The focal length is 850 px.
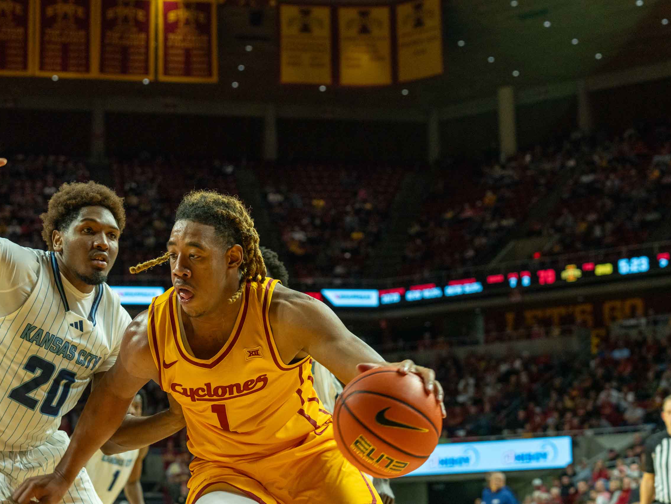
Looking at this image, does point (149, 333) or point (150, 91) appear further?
point (150, 91)

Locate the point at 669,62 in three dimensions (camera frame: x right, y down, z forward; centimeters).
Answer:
(1088, -618, 2792)

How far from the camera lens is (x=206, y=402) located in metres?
3.54

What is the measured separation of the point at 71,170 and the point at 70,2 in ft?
25.4

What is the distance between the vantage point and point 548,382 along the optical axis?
20683mm

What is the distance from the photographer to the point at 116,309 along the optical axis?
4.56m

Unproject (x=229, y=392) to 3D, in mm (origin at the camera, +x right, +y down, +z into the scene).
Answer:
(-432, 573, 3486)

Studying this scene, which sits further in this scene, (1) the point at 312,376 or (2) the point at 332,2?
(2) the point at 332,2

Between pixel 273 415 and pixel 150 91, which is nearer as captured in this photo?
pixel 273 415

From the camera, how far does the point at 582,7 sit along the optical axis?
23342 mm

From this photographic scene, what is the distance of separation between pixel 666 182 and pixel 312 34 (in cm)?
1050

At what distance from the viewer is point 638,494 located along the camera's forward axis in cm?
1116

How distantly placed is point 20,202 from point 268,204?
7.74 meters

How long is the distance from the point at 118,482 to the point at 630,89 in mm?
25597

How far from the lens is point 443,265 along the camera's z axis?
83.6 ft

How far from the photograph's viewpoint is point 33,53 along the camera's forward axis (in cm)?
2070

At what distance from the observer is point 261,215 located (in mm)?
27850

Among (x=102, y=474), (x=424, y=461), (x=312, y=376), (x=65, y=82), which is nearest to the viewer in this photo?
(x=424, y=461)

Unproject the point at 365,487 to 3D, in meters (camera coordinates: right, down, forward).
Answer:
(0.13, 0.99, 3.61)

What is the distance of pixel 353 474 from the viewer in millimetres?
3618

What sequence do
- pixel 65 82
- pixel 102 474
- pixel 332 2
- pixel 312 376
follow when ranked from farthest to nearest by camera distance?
pixel 65 82 → pixel 332 2 → pixel 102 474 → pixel 312 376

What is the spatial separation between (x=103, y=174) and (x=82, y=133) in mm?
3057

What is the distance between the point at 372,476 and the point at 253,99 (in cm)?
2862
